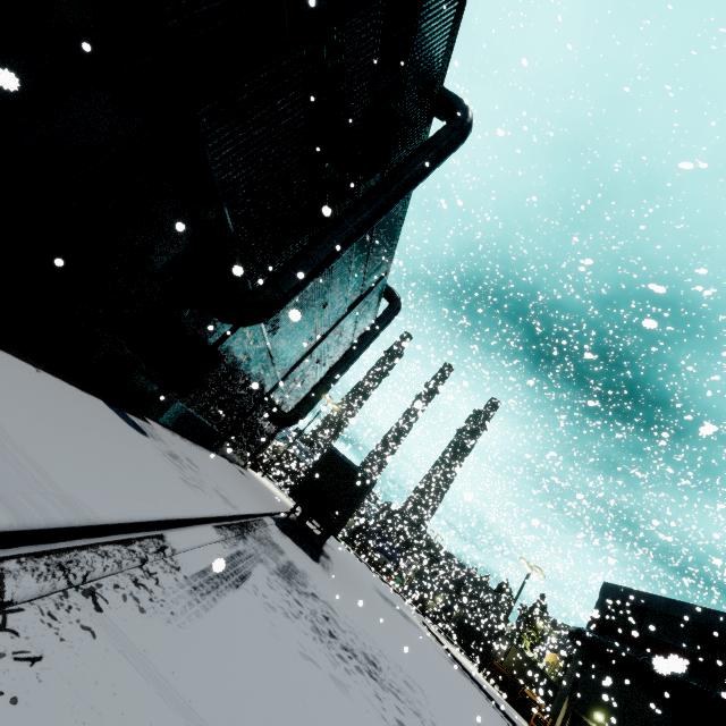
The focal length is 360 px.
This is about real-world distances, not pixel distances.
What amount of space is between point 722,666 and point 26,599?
28799mm

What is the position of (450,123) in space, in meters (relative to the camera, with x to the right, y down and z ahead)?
(3.26, -8.89, 13.45)

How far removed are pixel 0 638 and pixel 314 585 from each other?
9.77 metres

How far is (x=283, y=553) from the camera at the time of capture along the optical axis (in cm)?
1112

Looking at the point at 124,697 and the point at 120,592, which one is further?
the point at 120,592

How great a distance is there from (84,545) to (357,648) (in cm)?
719

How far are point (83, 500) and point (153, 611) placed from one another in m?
1.24

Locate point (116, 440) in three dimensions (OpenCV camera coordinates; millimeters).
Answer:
(-4338, 1366, 6383)

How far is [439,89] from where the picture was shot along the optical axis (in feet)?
43.7

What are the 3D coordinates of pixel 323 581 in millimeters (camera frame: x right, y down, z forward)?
(-1336, 7454, 12391)

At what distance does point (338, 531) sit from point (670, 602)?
2215 cm

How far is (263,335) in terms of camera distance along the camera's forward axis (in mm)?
14602

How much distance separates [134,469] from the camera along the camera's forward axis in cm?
574

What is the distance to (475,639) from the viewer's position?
45.4 meters

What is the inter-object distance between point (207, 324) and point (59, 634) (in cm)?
978

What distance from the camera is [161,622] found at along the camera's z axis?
336cm

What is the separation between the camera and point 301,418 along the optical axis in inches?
891

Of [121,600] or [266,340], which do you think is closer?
[121,600]

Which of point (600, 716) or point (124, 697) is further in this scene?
point (600, 716)

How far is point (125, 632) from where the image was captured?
2873 mm

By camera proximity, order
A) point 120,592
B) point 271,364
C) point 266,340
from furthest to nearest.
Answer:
point 271,364
point 266,340
point 120,592

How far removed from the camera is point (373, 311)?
92.6ft

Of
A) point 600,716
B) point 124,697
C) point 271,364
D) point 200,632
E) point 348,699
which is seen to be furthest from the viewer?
point 600,716
